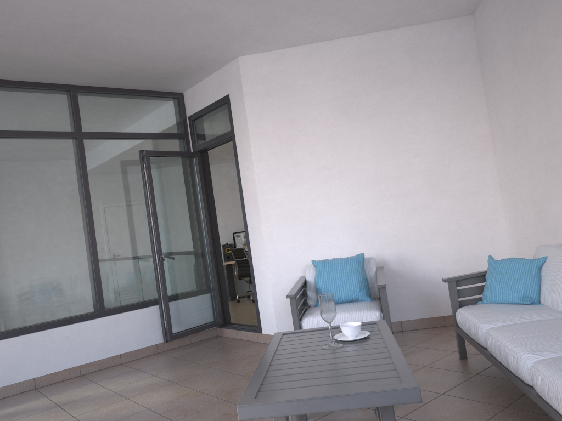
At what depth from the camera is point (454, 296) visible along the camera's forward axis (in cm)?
358

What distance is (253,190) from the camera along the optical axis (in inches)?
192

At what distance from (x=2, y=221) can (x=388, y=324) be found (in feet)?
11.7

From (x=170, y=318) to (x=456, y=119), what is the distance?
11.4 ft

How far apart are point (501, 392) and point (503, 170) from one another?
224 centimetres

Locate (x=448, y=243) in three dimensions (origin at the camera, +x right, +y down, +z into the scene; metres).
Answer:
(1.59, 0.32, 4.62)

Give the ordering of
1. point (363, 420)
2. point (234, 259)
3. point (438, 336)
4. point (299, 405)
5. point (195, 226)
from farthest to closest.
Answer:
1. point (234, 259)
2. point (195, 226)
3. point (438, 336)
4. point (363, 420)
5. point (299, 405)

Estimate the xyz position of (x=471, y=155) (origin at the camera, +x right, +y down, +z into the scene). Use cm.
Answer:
(180, -52, 461)

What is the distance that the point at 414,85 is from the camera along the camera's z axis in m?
4.69

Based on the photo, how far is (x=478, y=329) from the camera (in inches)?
117

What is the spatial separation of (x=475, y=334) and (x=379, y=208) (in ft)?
6.12

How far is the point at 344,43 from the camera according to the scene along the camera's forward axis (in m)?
4.77

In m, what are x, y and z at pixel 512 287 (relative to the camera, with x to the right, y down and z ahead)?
(1.56, 0.52, 3.27)

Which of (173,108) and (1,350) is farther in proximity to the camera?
(173,108)

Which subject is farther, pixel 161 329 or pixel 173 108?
pixel 173 108

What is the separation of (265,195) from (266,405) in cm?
307

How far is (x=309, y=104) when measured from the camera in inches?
189

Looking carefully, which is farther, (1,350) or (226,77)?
(226,77)

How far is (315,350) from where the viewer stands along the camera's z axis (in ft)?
8.54

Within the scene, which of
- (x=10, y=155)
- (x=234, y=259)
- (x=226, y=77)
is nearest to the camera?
(x=10, y=155)

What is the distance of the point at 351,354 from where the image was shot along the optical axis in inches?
94.9

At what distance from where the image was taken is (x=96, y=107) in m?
5.16

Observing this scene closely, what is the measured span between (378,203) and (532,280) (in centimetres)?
173
